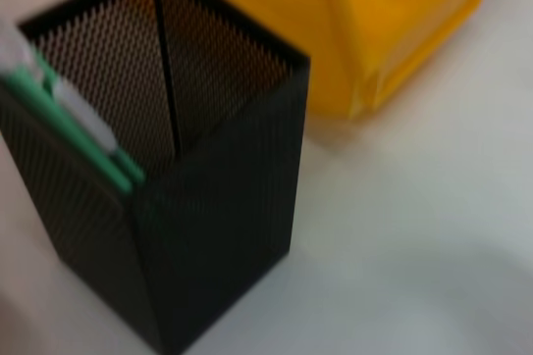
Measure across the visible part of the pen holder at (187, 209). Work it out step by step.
Real size ≈ 13.2 cm
Edges: (36, 14), (284, 255)
Apparent size = √((284 - 36)² + (255 - 14)²) = 346 px
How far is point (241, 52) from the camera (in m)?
0.201
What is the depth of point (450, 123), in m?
0.323
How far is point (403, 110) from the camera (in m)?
0.325
